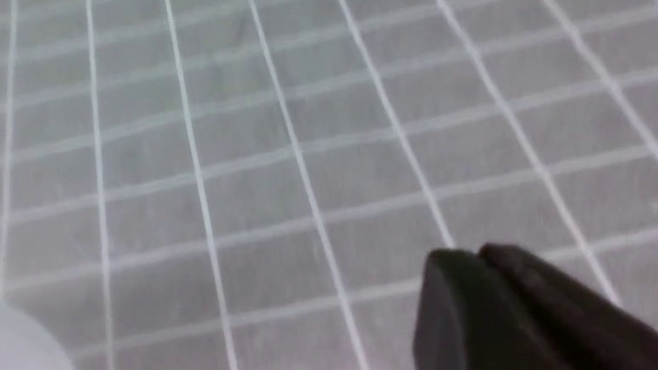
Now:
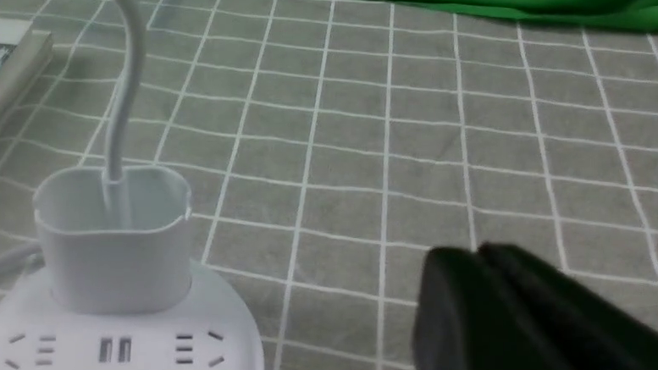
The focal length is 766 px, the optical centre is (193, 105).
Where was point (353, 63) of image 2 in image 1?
out of view
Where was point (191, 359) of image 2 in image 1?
out of view
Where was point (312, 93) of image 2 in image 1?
[82, 21]
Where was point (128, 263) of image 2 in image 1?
out of view
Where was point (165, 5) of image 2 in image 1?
out of view
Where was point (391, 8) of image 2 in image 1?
out of view
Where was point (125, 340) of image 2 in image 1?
out of view
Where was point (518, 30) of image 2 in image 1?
out of view
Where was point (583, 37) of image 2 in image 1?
out of view
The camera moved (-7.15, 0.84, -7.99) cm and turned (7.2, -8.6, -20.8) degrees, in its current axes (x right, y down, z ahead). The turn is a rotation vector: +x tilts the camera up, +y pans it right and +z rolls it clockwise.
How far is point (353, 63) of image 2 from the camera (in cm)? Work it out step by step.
In image 1: out of view, so can't triangulate
Estimated depth: about 57.3 cm
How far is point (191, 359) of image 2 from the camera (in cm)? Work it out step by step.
In image 1: out of view, so can't triangulate
Estimated depth: about 34.2 cm
